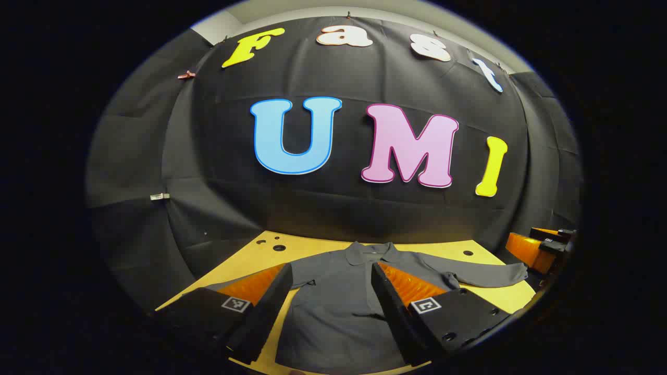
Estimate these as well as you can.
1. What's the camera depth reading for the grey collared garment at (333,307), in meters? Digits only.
0.298
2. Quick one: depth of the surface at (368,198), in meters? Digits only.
0.590
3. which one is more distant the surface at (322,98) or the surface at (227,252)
surface at (227,252)
